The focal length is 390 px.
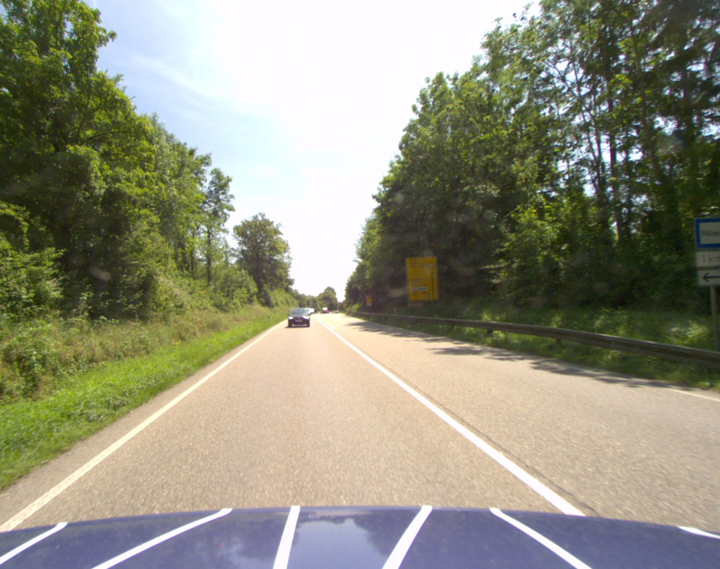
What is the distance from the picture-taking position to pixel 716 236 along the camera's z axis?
28.6 feet

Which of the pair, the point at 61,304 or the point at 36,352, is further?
the point at 61,304

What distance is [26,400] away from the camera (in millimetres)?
6843

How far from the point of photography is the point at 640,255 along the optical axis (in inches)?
609

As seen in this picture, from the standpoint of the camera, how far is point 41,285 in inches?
387

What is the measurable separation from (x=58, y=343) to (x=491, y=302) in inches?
925

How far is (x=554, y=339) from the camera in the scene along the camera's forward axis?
11812 millimetres

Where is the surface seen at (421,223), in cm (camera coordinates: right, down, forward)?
(484, -510, 3506)

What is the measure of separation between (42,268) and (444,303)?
95.0 ft

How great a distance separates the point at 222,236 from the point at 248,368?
52815mm

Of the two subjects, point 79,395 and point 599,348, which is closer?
point 79,395

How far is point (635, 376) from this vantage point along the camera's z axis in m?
8.78

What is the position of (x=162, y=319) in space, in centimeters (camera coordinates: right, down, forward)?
(-1036, 181, 1874)

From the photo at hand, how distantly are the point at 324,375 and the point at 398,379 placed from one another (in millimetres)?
1806

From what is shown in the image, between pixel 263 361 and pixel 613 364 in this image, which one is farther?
pixel 263 361

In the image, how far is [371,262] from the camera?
59.1 meters

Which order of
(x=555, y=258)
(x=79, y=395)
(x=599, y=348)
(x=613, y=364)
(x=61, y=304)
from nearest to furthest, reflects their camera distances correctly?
(x=79, y=395) → (x=613, y=364) → (x=599, y=348) → (x=61, y=304) → (x=555, y=258)

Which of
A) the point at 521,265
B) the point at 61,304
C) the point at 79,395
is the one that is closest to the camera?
the point at 79,395

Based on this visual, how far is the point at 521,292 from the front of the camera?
19956 mm

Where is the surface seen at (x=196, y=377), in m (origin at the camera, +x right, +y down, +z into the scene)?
(-4.06, 2.29, 8.92)

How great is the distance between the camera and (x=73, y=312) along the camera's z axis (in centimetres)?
1181

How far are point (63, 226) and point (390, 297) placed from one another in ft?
137

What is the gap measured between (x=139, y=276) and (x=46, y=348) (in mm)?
9135
